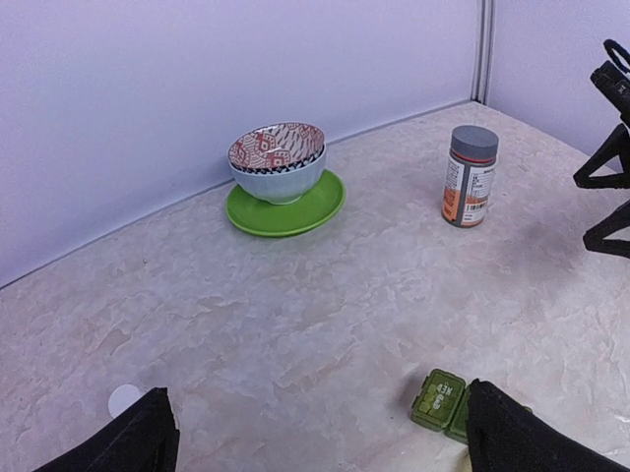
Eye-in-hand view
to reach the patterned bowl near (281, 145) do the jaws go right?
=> no
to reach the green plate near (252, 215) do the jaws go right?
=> no
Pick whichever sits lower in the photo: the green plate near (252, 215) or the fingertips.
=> the fingertips
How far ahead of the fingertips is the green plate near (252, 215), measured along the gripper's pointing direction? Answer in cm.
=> roughly 32.9 cm
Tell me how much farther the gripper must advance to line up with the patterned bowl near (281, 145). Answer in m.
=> roughly 0.406 m
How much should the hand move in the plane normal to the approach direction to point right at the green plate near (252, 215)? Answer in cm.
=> 7.8 cm to the left, then 7.6 cm down
